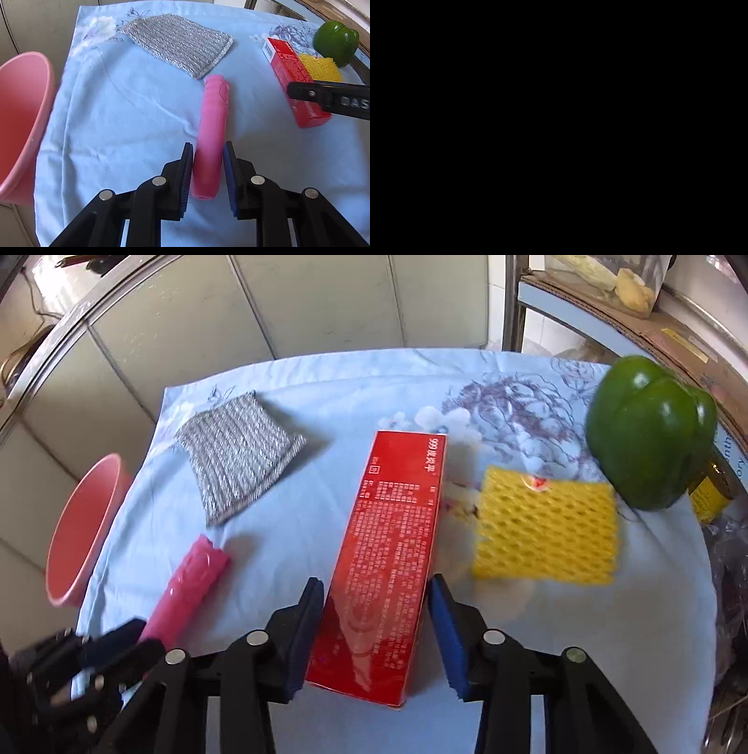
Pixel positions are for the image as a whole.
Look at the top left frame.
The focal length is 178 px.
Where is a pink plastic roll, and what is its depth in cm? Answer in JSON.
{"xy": [214, 127], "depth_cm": 13.5}
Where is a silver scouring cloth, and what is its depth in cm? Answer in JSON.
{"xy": [179, 46], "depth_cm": 20.8}
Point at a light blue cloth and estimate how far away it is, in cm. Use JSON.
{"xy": [118, 115], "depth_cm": 14.9}
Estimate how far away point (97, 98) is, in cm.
15.2
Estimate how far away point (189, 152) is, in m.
0.11
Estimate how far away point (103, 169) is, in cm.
11.7
